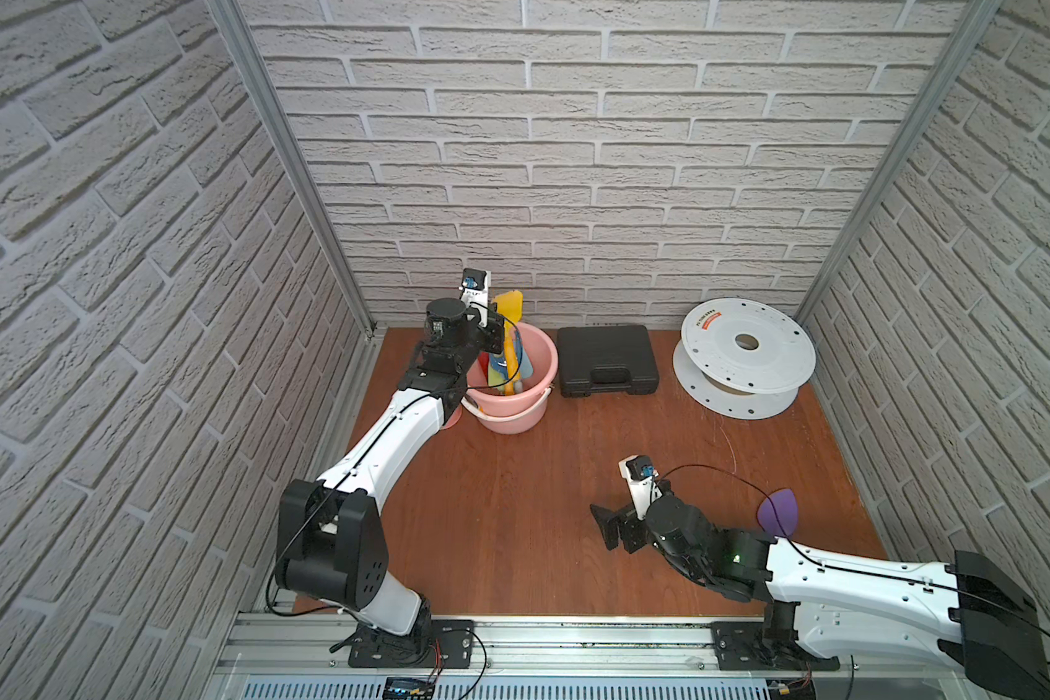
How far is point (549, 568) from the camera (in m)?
0.839
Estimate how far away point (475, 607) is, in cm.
80.0
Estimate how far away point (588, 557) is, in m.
0.851
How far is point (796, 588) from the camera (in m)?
0.524
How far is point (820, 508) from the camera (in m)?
0.906
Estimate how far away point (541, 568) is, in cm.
84.0
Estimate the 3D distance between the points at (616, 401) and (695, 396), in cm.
19.2
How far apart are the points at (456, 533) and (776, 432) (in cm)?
73.5
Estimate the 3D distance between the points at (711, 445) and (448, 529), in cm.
59.0
